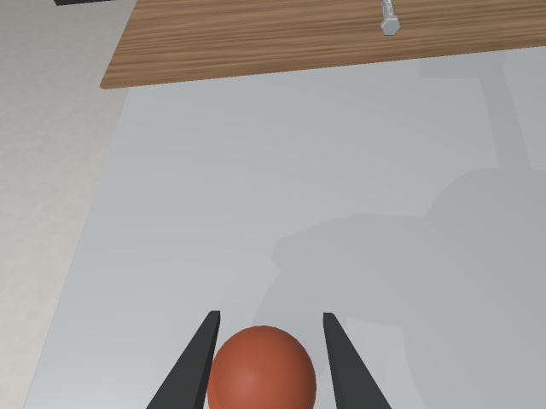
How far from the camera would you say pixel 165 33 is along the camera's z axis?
0.338 m

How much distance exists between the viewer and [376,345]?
141mm

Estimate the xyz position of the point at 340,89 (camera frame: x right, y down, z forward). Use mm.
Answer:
(56, -95, 260)

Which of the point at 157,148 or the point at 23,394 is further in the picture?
the point at 23,394

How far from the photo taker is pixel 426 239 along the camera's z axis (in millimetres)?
172

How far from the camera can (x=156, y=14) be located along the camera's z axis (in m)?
0.371

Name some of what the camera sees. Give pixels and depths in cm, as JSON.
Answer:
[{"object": "ball", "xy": [262, 372], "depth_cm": 10.1}, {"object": "bolt", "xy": [390, 20], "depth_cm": 29.6}]

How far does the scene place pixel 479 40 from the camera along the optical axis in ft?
0.962

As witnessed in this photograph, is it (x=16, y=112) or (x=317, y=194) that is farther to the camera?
(x=16, y=112)

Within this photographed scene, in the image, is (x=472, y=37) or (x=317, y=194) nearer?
(x=317, y=194)

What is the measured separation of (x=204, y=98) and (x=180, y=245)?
0.140m

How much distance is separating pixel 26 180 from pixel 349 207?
1.725 m

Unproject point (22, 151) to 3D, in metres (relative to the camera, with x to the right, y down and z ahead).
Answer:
(-1.240, -0.264, 1.573)

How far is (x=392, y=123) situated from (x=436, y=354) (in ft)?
0.509

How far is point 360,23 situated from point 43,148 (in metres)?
1.752

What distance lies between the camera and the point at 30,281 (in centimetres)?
113.6

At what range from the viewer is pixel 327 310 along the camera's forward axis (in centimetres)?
15.2

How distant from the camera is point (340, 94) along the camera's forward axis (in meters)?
0.256
